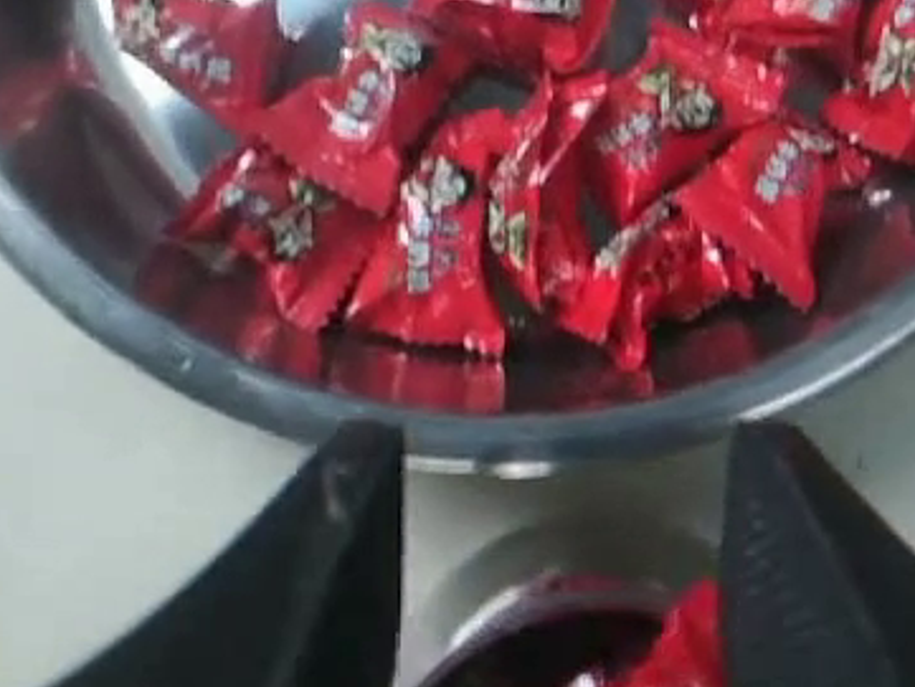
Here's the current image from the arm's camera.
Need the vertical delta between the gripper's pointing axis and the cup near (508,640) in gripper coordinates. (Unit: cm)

down: 3.8 cm

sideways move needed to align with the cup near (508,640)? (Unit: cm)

left: 0.8 cm

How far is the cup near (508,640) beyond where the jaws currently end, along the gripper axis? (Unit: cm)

2.6 cm

